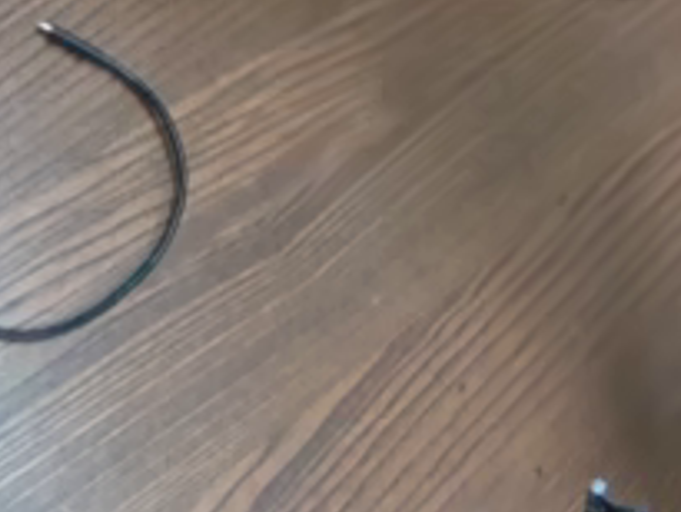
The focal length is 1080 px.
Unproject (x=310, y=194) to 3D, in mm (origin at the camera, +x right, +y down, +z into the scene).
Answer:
(-18, -33, 584)

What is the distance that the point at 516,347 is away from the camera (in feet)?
2.04

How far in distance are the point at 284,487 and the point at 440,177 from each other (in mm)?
194

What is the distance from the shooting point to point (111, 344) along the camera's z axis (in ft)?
1.68

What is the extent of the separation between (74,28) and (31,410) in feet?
0.65

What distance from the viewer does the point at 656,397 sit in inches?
25.79

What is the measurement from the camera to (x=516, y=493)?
59.9 centimetres

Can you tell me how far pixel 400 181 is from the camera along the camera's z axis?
61.2 centimetres

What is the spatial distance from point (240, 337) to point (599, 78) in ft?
0.95

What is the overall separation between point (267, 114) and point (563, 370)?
0.21m

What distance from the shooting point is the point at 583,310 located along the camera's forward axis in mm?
646

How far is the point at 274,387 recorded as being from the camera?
1.800ft

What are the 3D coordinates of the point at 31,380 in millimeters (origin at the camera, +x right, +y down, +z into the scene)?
(-142, 59, 490)

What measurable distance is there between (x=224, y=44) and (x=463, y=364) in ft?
0.69

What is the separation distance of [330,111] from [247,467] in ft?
0.65

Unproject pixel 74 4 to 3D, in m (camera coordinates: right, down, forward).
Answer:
(-0.137, -0.131, 0.545)

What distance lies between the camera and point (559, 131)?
0.67m

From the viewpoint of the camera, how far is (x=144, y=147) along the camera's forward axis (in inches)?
21.46
